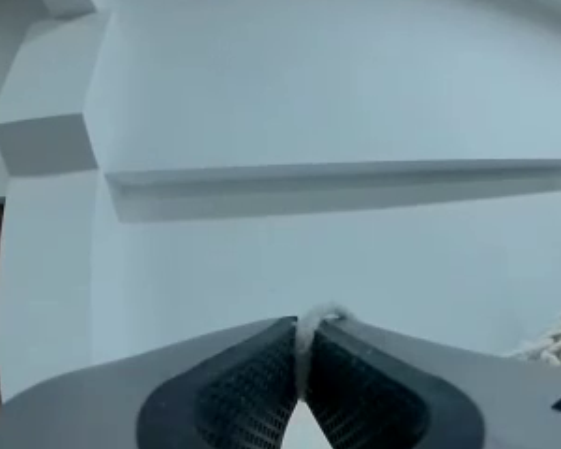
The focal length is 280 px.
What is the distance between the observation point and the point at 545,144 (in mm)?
1238

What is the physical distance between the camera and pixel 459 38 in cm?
132.7

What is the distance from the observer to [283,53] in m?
1.137

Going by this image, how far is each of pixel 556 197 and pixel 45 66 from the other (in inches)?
108.73

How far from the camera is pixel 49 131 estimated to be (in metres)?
0.798

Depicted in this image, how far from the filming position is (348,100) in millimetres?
1122

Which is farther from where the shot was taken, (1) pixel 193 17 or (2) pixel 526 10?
(2) pixel 526 10

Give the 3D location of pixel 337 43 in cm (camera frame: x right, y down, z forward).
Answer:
(27.6, -87.7, 118.7)

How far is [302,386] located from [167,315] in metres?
1.058

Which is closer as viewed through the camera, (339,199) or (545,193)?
(339,199)

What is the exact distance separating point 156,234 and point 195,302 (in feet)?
1.002

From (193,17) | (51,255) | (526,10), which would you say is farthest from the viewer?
(526,10)

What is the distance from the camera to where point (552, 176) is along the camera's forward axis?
138.2 centimetres

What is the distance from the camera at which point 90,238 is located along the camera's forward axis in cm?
86.9

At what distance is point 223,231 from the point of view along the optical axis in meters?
1.121

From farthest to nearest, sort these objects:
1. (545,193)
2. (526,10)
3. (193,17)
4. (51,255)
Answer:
(526,10), (545,193), (193,17), (51,255)

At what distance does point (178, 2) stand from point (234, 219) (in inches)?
45.56

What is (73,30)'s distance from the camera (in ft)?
2.741

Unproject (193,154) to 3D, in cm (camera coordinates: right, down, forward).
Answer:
(-32.5, -25.4, 100.2)

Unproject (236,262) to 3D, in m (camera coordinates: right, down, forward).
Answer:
(-0.171, 0.151, 1.102)

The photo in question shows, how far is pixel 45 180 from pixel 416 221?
154.0 cm

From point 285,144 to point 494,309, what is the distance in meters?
1.267

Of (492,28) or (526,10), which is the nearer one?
(492,28)
